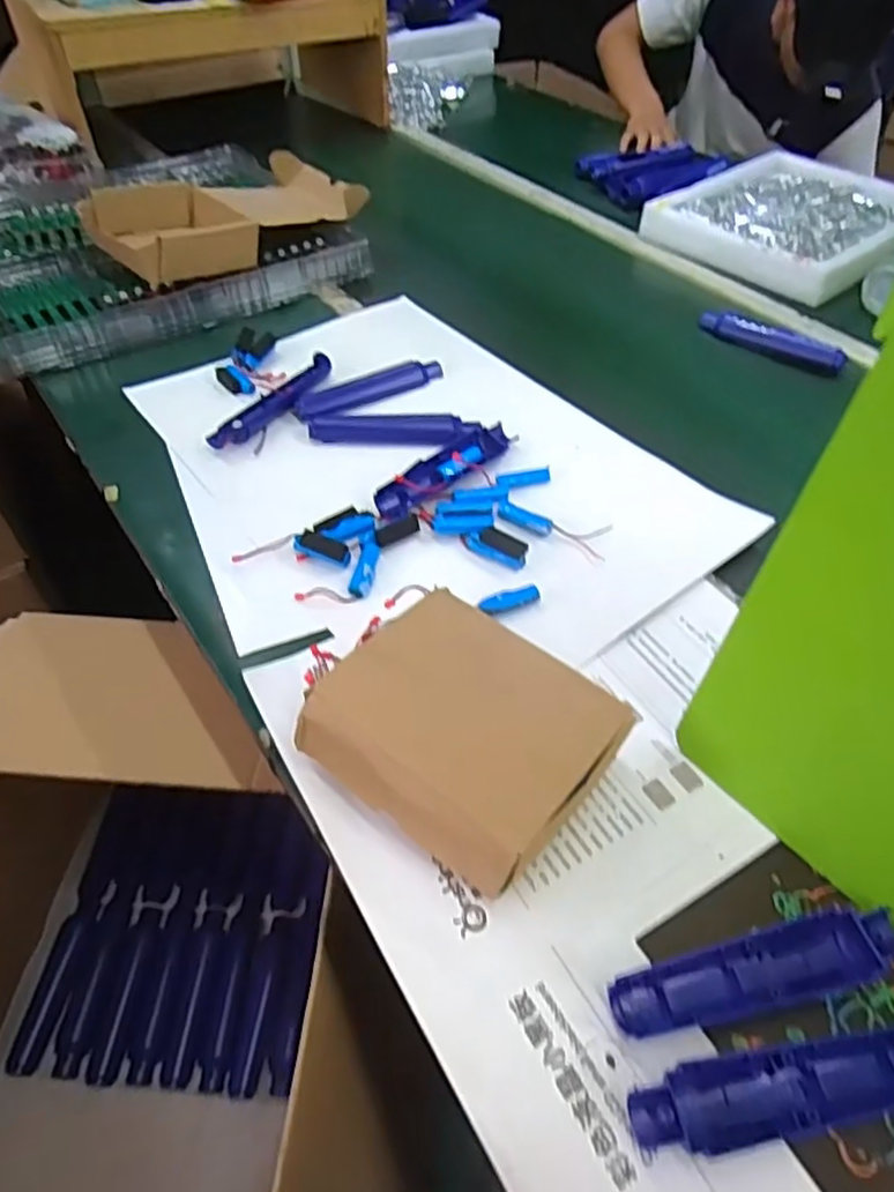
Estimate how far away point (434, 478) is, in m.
0.68
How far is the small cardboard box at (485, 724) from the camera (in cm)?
48.4
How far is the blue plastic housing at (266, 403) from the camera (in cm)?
76.9
